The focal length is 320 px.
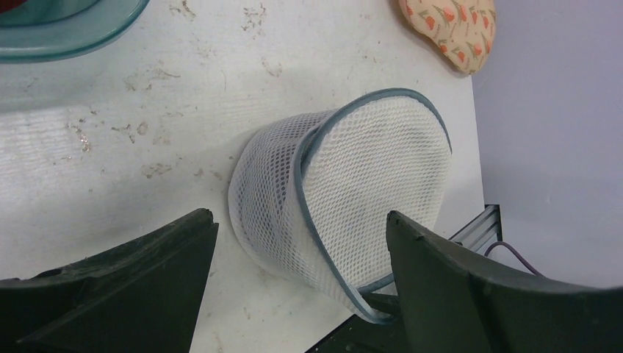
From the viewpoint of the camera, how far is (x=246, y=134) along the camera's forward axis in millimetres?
298

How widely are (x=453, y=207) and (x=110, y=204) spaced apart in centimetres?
54.7

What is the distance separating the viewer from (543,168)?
0.640 m

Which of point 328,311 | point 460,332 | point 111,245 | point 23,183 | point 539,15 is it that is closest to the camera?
point 460,332

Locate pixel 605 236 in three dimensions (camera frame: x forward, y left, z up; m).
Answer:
(0.597, -0.561, -0.106)

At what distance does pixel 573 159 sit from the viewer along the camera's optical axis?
0.601 metres

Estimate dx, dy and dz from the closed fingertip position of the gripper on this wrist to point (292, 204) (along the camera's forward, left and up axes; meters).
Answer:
(0.046, 0.005, 0.002)

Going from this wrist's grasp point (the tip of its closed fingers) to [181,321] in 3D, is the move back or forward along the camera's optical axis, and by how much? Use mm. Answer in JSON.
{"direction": "back", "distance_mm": 39}

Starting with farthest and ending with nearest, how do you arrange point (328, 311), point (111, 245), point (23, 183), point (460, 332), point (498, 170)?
point (498, 170) → point (328, 311) → point (111, 245) → point (23, 183) → point (460, 332)

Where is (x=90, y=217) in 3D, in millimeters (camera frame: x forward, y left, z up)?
(217, 151, -25)

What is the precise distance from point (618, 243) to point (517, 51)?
40.7cm

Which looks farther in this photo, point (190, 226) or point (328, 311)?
point (328, 311)

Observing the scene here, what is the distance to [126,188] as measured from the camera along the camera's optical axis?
0.758ft

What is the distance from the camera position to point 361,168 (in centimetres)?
22.4

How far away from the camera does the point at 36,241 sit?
198 mm

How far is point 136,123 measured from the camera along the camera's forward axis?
236 mm

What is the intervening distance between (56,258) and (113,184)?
0.189 ft

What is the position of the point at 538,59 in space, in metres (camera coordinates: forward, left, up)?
(0.601, -0.438, 0.231)

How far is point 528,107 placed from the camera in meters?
0.631

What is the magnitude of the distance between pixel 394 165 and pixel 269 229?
0.105m

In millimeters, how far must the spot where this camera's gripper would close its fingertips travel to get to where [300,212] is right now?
40

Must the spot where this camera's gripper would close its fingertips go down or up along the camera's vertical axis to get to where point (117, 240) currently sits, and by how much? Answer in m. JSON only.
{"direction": "down", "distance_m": 0.027}

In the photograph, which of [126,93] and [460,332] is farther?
[126,93]

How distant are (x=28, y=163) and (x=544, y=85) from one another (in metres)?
0.768

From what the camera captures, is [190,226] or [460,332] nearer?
[460,332]

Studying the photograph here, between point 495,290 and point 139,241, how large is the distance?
0.098m

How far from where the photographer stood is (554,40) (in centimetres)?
57.8
